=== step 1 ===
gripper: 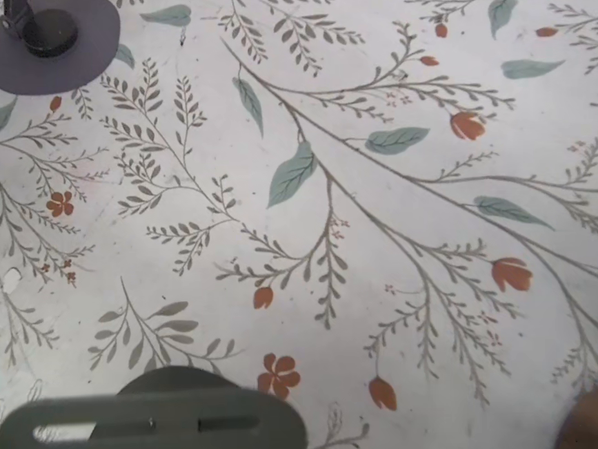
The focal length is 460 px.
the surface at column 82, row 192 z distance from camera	0.212 m
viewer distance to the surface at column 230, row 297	0.198 m
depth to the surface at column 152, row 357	0.180 m
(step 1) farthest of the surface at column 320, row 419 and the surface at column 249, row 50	the surface at column 249, row 50
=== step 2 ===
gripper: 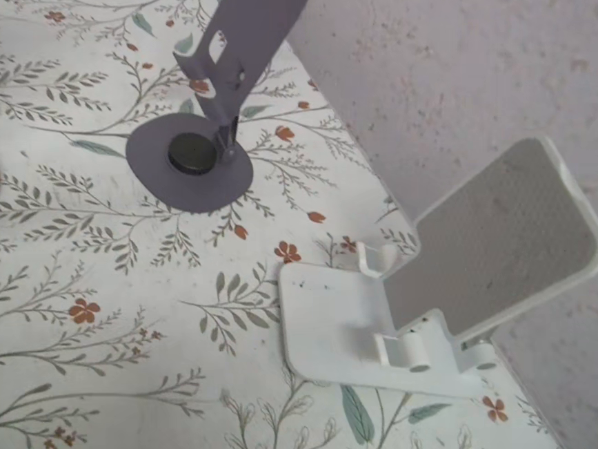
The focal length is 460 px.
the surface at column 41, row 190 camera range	0.243 m
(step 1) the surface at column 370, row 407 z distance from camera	0.185 m
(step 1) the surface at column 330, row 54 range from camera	0.273 m
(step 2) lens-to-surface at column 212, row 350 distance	0.232 m
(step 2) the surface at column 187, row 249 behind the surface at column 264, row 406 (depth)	0.036 m
